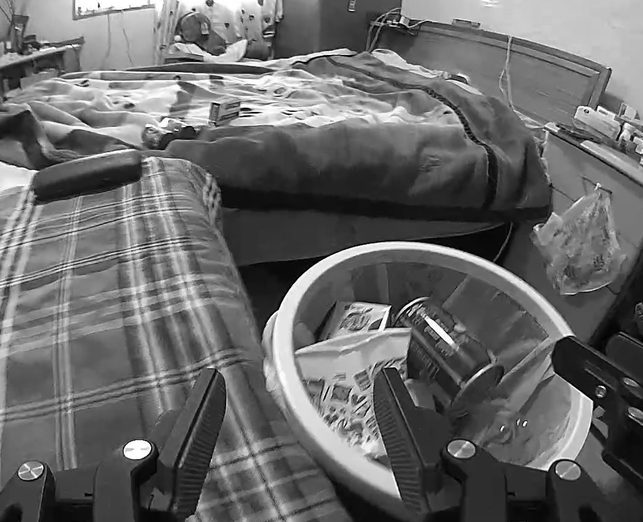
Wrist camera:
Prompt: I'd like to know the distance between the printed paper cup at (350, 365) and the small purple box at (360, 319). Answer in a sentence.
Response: Measured in 3D, the distance from the printed paper cup at (350, 365) to the small purple box at (360, 319) is 2.1 inches.

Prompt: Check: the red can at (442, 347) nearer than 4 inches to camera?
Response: No

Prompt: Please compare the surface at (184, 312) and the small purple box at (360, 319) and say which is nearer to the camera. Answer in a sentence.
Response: Depth-wise, of the surface at (184, 312) and the small purple box at (360, 319), the nearer is the surface at (184, 312).

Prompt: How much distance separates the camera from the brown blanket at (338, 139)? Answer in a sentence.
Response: In camera coordinates, the brown blanket at (338, 139) has a depth of 28.6 inches.

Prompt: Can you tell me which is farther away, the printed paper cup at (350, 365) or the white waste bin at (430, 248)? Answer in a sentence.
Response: When the printed paper cup at (350, 365) and the white waste bin at (430, 248) are compared by camera distance, the farther is the white waste bin.

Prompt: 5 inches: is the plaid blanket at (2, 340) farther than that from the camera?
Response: Yes

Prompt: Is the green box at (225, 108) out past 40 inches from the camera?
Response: No

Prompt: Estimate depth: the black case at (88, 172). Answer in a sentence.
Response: The black case at (88, 172) lies at roughly 14.7 inches from the camera.

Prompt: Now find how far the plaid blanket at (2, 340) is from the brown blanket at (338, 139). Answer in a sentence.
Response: The Euclidean distance from the brown blanket at (338, 139) to the plaid blanket at (2, 340) measures 26.2 inches.

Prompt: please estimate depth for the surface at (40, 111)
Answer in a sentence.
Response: The picture puts the surface at (40, 111) at a depth of 29.7 inches.

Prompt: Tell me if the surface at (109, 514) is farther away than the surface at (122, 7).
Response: No

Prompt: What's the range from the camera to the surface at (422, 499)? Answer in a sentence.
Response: Measured from the camera, the surface at (422, 499) is 2.6 inches away.

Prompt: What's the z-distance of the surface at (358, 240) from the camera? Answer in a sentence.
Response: The camera is separated from the surface at (358, 240) by 31.9 inches.

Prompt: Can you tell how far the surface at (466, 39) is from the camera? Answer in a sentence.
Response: In this image, the depth of the surface at (466, 39) is roughly 56.0 inches.

